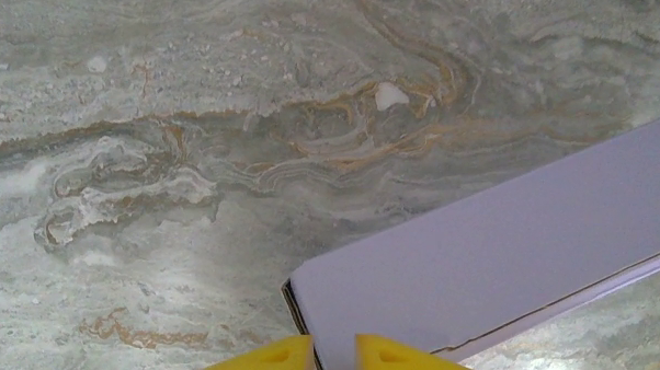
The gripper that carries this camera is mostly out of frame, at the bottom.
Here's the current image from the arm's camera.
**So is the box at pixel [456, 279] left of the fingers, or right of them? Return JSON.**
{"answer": "right"}

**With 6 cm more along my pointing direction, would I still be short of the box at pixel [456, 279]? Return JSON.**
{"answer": false}

